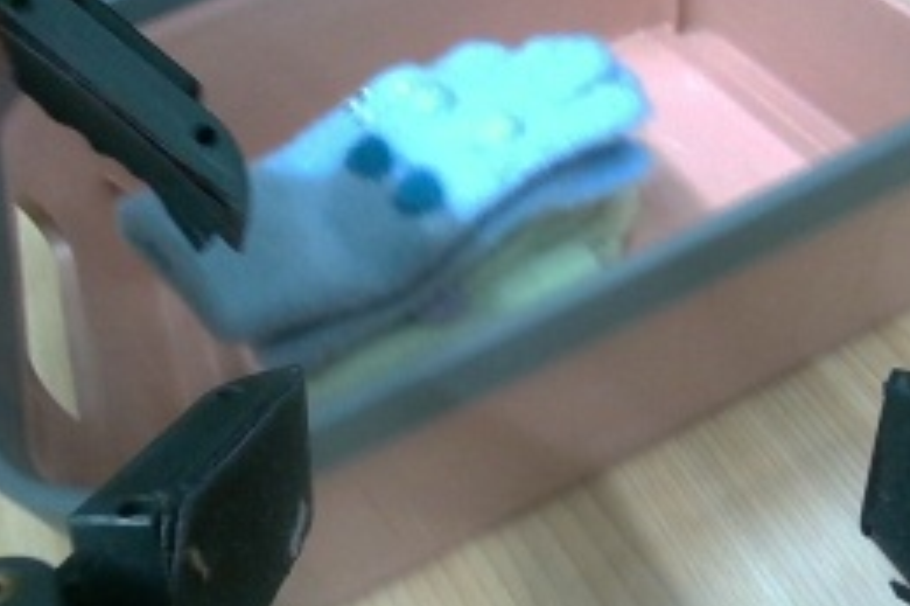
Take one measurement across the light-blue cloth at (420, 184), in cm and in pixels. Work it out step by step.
Real span ≈ 12.5 cm
Endpoints: (188, 299), (634, 79)
Span in the image = √((634 - 188)² + (299 - 79)²) = 497 px
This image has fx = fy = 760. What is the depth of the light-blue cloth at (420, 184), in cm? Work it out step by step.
Depth = focal length × real span / span in the image = 760 × 12.5 / 497 = 19.1 cm
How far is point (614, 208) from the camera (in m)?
0.223
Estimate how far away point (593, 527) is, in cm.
20.8
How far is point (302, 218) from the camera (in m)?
0.187
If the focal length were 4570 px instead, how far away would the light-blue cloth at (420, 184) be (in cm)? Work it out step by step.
Depth = focal length × real span / span in the image = 4570 × 12.5 / 497 = 114.9 cm
